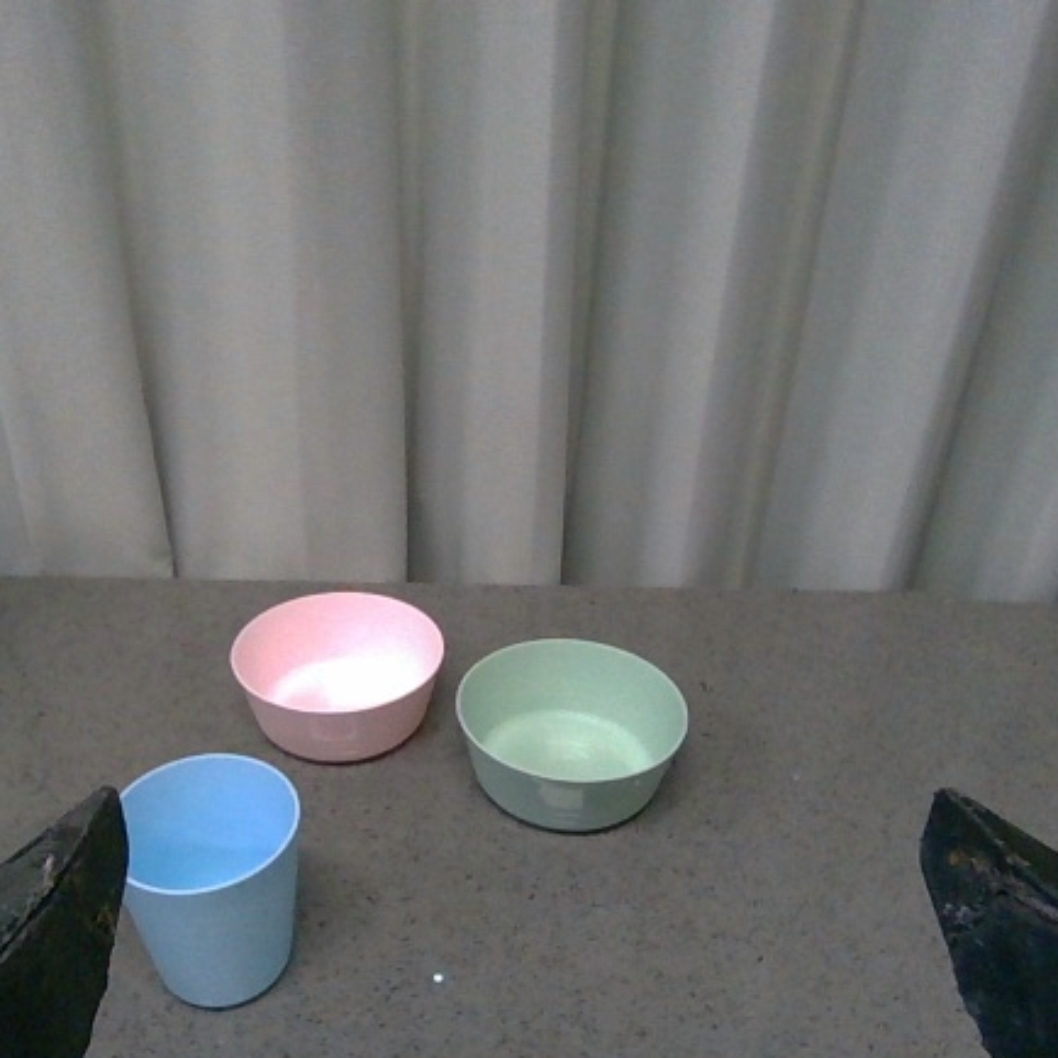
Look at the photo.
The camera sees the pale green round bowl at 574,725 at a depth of 55.4 centimeters.
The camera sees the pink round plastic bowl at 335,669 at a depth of 60.2 centimeters.
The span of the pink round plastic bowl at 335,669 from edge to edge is 11.3 centimeters.
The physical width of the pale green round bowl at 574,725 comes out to 11.4 centimeters.
